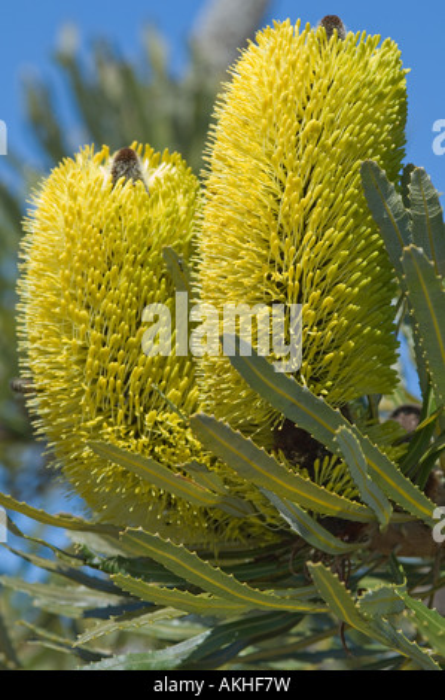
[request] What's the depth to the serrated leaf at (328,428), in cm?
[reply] 44.6
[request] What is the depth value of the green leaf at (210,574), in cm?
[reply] 45.7
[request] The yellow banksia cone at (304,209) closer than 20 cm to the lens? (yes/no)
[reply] No.
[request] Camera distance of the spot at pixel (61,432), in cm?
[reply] 50.8
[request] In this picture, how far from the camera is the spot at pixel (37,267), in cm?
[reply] 51.1
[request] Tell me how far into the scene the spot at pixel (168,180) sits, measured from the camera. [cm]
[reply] 51.6
